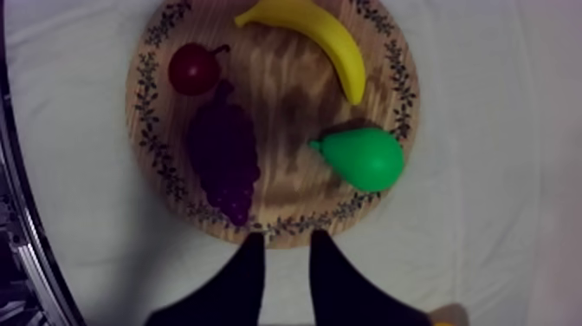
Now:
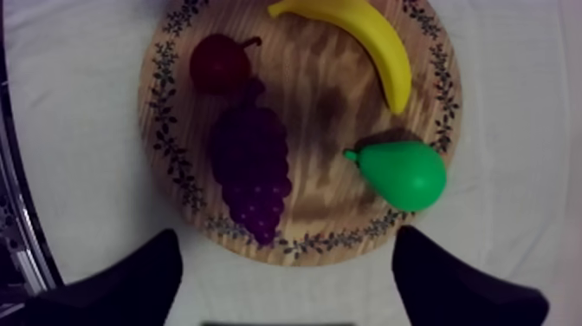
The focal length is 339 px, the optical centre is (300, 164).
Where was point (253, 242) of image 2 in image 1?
[230, 226]
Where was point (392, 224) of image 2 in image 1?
[359, 206]
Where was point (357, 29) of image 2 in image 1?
[312, 31]
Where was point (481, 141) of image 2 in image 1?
[441, 128]
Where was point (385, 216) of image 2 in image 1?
[352, 199]
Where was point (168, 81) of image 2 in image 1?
[151, 86]
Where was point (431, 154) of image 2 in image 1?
[388, 139]
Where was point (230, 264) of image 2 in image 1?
[212, 248]
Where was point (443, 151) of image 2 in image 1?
[404, 137]
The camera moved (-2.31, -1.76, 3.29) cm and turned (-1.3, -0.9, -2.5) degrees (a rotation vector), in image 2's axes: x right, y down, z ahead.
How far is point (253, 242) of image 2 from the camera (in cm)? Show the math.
Same point in image 1: (230, 226)
Lens distortion: small
With the camera's turn undone = (230, 226) rotated by (1.3, 0.9, 2.5) degrees = (233, 215)
Parallax in y = 215 - 242 = -27 px
Pixels from centre = 215 - 164 = 51 px
Depth = (focal length * move down - pixels from centre * move ahead) / parallax = (339 * (-1.76) - 51 * 3.29) / (-27) = (-596.64 - 167.79) / (-27) = -764.43 / (-27) = 28.3 cm
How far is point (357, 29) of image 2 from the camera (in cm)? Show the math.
Same point in image 1: (312, 31)
Lens distortion: too large to triangulate
Estimated depth ≈ 23.6 cm
